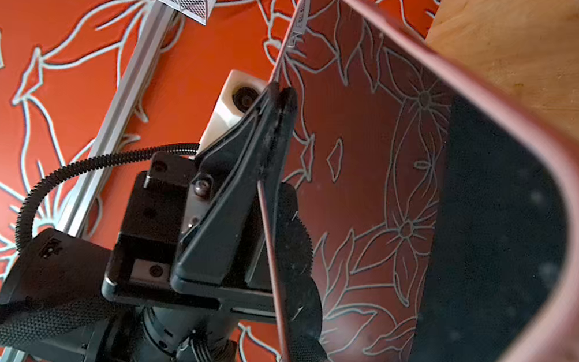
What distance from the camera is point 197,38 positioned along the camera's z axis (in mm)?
658

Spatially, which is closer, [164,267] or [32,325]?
[164,267]

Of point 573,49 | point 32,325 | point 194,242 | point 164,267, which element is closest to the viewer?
point 194,242

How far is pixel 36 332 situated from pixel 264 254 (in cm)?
14.7

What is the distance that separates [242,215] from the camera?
159mm

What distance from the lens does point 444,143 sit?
60mm

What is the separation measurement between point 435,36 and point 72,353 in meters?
0.631

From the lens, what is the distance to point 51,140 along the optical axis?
642 millimetres

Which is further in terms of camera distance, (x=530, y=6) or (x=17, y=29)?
(x=17, y=29)

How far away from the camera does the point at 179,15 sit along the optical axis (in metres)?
0.649

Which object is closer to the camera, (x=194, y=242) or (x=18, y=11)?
(x=194, y=242)

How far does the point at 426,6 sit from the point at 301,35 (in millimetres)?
681

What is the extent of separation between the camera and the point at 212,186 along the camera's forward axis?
18.9 cm

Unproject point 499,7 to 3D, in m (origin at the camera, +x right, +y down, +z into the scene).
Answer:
(0.276, -0.212, 0.477)

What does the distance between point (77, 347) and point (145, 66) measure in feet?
1.618

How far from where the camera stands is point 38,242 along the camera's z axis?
0.801 ft

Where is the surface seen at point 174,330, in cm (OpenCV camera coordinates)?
(-5.9, 7.3, 21.4)

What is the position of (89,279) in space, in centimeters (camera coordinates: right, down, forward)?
(-11.5, 5.3, 23.9)

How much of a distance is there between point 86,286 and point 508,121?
0.244m

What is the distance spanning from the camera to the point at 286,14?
2.212 ft

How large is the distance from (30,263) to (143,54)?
1.555ft

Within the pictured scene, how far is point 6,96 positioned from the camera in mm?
624

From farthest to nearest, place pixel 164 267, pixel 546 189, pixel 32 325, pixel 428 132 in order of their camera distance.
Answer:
pixel 32 325, pixel 164 267, pixel 428 132, pixel 546 189
